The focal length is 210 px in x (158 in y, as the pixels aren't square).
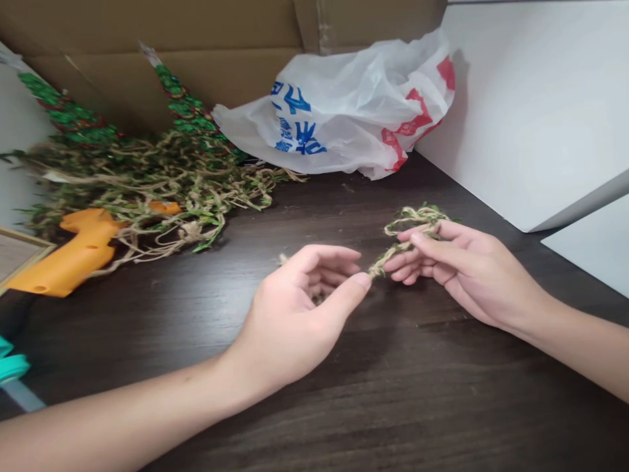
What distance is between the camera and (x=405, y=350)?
17.1 cm

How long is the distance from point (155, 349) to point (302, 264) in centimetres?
18.2

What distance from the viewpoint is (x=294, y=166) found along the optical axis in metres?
0.350

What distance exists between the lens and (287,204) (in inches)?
13.21

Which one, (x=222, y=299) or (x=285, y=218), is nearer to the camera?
(x=222, y=299)

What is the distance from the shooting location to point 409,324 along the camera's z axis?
183 millimetres

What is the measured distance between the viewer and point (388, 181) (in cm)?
34.9

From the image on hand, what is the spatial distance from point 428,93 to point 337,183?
0.627ft

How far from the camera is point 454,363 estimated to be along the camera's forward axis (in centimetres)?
15.8

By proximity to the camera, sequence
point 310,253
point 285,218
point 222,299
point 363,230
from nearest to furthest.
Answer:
point 310,253 → point 222,299 → point 363,230 → point 285,218

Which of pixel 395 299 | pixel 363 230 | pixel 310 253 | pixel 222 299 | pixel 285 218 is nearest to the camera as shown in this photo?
pixel 310 253

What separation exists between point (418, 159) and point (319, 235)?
0.305m

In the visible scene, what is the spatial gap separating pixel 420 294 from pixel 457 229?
95mm

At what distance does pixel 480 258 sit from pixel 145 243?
0.383m

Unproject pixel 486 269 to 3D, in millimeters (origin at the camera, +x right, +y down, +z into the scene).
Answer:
(121, 31, 130)

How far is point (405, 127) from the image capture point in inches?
10.46

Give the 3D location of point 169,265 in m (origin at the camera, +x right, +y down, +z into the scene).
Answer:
(-0.174, 0.047, 0.282)

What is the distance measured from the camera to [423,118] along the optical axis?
237 millimetres

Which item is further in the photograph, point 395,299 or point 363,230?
point 363,230

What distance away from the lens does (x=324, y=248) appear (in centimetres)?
17.5

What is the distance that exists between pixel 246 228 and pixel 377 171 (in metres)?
0.238

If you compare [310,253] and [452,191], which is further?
[452,191]

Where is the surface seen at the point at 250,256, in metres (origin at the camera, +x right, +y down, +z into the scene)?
(-0.077, 0.033, 0.269)
